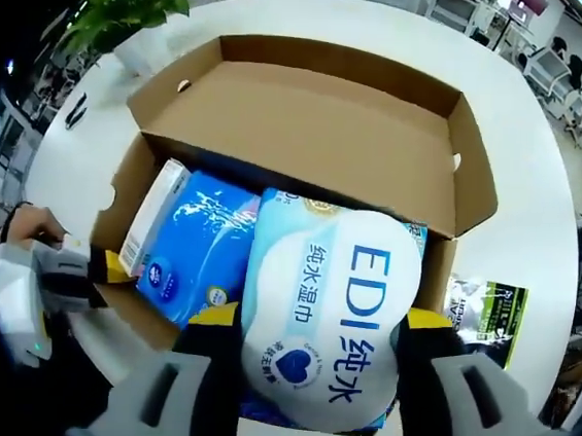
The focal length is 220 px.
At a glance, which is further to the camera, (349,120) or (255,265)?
(349,120)

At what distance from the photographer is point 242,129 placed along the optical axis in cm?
16.2

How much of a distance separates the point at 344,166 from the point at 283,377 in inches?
5.11

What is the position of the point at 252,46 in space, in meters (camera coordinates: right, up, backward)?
(-0.052, 0.208, -0.201)

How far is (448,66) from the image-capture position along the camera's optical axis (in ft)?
0.948

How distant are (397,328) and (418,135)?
161 millimetres

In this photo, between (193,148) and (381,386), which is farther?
(193,148)

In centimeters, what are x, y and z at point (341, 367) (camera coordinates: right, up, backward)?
(1.9, -6.2, -7.2)

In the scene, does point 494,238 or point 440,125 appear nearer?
point 440,125

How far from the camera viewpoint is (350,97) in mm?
180

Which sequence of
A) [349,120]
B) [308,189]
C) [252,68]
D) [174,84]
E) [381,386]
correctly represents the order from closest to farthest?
[381,386] < [308,189] < [349,120] < [174,84] < [252,68]

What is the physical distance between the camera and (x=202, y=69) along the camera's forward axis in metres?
0.209

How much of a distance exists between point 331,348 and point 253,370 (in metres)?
0.035

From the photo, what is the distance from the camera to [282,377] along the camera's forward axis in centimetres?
7.3

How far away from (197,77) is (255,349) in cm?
28.0

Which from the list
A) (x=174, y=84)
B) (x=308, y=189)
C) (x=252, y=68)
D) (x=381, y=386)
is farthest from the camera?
(x=252, y=68)

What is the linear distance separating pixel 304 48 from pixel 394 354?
0.273 meters

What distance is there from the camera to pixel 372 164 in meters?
0.142

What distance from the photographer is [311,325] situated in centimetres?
7.9

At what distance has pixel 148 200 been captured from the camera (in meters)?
0.176

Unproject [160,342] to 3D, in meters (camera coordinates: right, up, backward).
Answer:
(-0.106, -0.099, -0.128)

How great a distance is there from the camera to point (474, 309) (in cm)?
16.7

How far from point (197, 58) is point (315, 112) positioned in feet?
0.577
